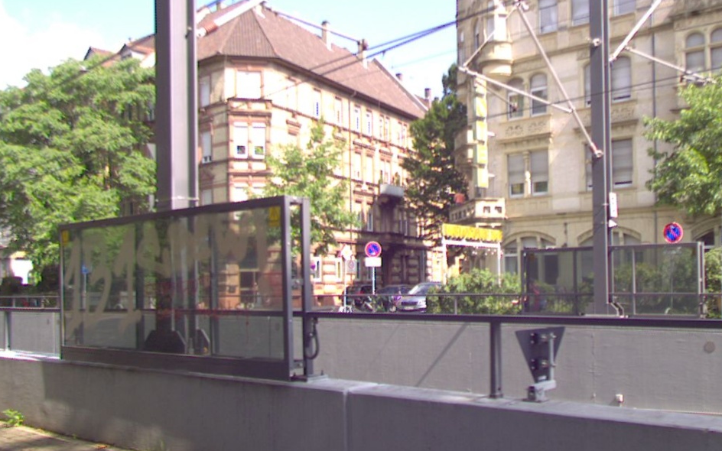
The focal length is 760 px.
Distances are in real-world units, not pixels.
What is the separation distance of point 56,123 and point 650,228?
35.9m

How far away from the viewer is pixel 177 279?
5.89 metres

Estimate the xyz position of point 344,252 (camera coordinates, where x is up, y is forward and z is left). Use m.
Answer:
(-1.42, 41.04, 0.82)

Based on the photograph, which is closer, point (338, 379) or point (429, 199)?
point (338, 379)

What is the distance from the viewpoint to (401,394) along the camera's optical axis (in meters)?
14.4

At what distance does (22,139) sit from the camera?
5209 cm

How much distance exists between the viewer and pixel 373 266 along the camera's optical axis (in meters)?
29.8

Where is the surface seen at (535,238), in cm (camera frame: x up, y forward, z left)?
(-55, 3392, -789)

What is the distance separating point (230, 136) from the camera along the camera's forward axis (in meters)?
48.3

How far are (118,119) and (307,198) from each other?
56442 millimetres

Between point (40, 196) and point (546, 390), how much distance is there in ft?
133

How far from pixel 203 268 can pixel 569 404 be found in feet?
27.1

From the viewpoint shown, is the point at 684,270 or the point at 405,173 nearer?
the point at 684,270

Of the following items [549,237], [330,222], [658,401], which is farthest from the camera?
[549,237]

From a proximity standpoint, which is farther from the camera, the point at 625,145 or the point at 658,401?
the point at 625,145

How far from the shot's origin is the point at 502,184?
3516 cm

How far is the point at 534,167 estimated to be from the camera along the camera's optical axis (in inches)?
1350

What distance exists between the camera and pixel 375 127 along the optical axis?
2430 inches

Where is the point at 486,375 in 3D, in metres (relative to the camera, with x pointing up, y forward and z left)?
(-2.56, 13.15, -2.20)

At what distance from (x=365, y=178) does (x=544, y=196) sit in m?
27.3

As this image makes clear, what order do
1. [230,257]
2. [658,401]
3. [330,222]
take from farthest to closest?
[330,222] → [658,401] → [230,257]

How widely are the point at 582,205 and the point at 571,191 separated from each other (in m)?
0.82

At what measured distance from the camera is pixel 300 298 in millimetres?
4936
